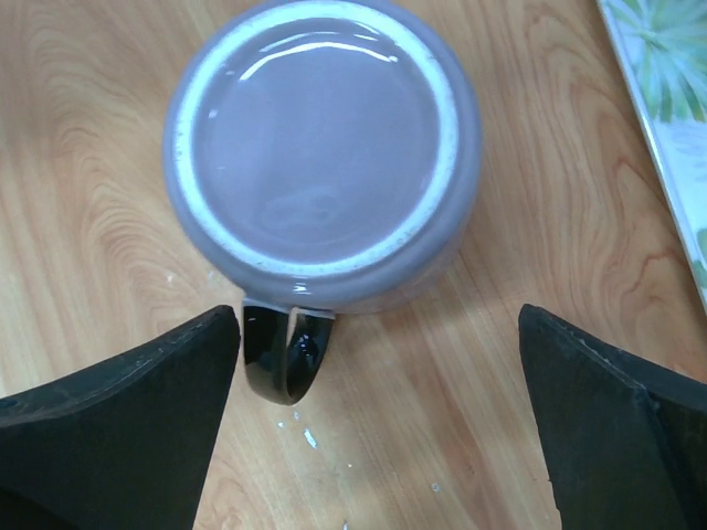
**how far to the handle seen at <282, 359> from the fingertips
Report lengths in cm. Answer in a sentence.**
Distance from the claw tips to the handle seen at <282, 359> is estimated at 2.8cm.

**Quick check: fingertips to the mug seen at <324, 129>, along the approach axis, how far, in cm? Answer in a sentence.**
The gripper's remaining advance to be level with the mug seen at <324, 129> is 1.8cm.

